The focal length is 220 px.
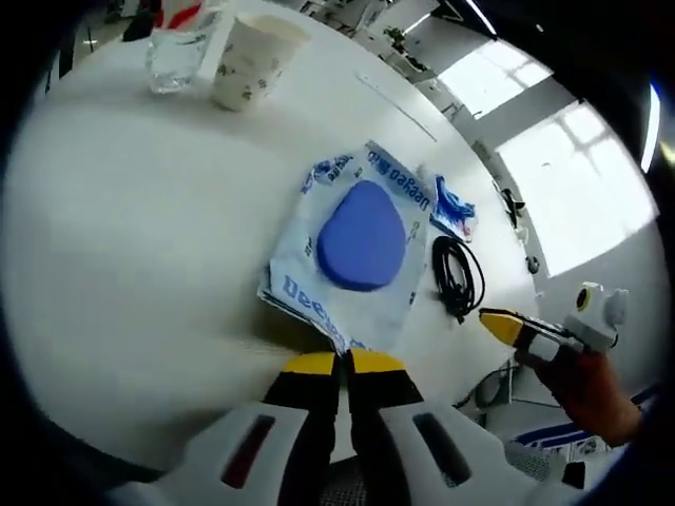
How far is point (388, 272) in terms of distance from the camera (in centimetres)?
17.5

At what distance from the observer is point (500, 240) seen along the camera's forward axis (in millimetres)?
611

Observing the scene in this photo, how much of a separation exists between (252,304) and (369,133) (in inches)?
10.42

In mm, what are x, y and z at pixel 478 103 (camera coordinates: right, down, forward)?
(2190, -2404, 2530)

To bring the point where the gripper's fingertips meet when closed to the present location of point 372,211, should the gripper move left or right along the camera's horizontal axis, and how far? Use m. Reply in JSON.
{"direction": "right", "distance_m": 0.027}

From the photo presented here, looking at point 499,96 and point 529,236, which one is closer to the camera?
point 529,236

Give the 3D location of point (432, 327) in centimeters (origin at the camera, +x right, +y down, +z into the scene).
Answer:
(9.1, 7.8, 20.5)

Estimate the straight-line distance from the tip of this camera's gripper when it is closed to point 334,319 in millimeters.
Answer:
11

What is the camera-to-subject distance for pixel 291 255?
13.5 centimetres

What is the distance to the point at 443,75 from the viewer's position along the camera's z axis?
3.121 meters

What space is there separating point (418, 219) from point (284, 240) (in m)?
0.149

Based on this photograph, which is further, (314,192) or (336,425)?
(314,192)

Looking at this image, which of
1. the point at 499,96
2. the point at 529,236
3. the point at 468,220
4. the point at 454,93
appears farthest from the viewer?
the point at 454,93

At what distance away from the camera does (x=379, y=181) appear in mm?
218

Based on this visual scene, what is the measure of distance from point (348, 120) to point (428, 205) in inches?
5.89

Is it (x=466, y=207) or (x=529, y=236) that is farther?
(x=529, y=236)

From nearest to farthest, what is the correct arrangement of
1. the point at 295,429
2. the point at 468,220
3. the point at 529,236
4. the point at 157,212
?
the point at 295,429
the point at 157,212
the point at 468,220
the point at 529,236

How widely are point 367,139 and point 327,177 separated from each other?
4.92 inches

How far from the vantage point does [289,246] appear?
0.449 ft

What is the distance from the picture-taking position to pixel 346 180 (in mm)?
192

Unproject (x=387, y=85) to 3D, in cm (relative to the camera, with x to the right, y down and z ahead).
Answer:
(12.1, -46.0, 48.4)

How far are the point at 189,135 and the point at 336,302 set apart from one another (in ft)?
0.530

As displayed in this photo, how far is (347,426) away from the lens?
115mm

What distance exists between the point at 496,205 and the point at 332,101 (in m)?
0.953

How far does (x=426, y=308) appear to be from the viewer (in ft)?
0.684

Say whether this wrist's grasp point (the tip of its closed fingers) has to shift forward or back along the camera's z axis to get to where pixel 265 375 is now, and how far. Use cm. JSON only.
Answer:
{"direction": "back", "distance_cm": 2.2}

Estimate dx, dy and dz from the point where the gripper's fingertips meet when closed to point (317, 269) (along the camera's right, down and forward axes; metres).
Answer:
(-0.014, -0.039, 0.020)
